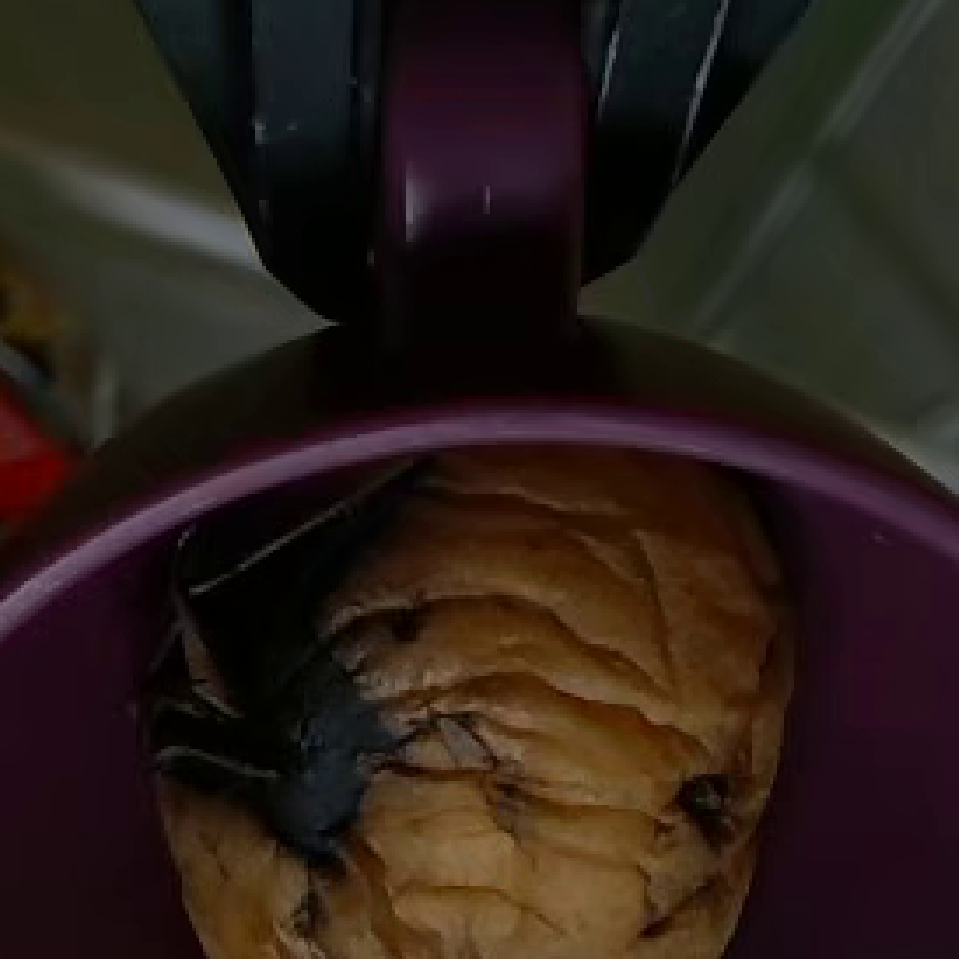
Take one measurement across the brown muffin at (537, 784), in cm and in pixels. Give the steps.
Physical size ~ 5.2 cm
Edge pixels: (182, 888), (783, 713)
Apparent size = sqrt((783 - 182)**2 + (888 - 713)**2) = 626 px
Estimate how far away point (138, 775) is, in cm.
14.3
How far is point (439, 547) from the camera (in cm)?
10.5
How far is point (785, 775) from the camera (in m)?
0.139
